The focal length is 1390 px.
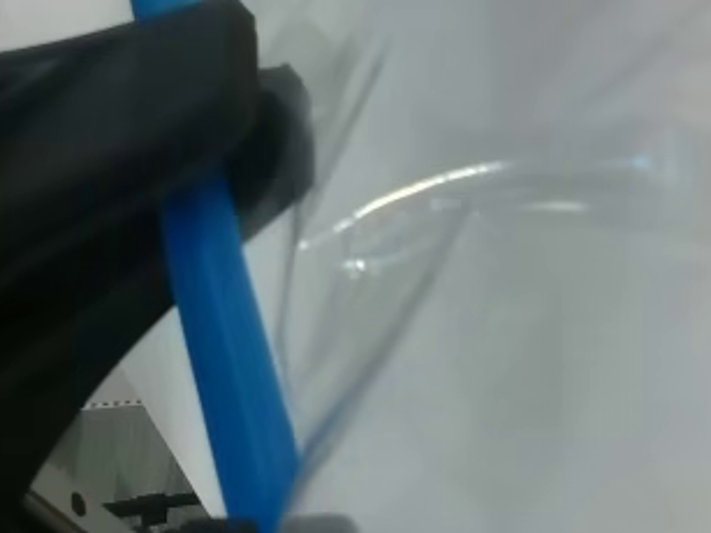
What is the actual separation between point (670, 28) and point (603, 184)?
0.037 meters

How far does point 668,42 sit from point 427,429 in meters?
0.127

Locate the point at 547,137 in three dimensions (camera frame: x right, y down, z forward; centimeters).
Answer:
(4.4, -3.0, 33.1)

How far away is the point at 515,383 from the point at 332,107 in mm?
109

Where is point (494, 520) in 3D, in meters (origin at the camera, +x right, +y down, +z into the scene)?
(0.034, 0.063, 0.353)

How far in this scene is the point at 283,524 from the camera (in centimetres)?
11.5

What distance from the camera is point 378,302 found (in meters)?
0.388

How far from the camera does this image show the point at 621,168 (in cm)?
31.2

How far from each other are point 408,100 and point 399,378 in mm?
76

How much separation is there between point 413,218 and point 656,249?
0.291ft

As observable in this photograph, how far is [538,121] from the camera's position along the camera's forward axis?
1.097ft

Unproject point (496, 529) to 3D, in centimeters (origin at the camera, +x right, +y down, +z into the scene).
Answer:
(3.5, 6.5, 35.2)

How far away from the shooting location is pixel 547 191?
332mm

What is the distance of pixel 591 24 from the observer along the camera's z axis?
31.8cm

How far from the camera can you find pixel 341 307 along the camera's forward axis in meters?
0.402

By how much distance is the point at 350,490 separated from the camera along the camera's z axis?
40.8 centimetres

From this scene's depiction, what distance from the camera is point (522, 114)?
0.339m

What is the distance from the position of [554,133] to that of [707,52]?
4.8cm
